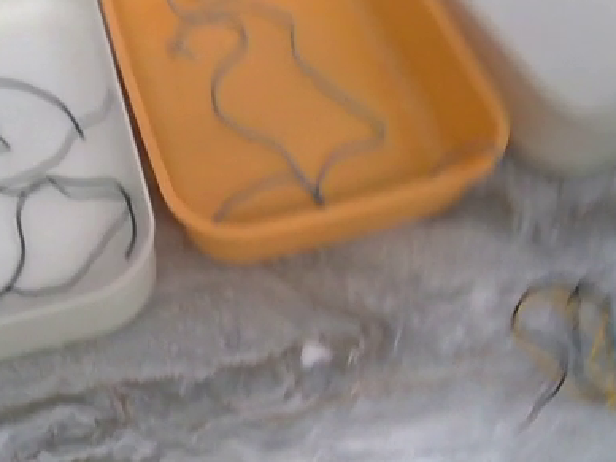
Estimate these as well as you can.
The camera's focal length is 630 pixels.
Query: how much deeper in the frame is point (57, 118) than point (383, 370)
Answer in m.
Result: 0.081
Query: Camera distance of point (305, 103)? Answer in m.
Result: 0.535
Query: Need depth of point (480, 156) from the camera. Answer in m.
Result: 0.448
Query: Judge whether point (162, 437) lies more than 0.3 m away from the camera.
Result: yes
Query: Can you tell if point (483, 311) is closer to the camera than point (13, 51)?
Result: yes
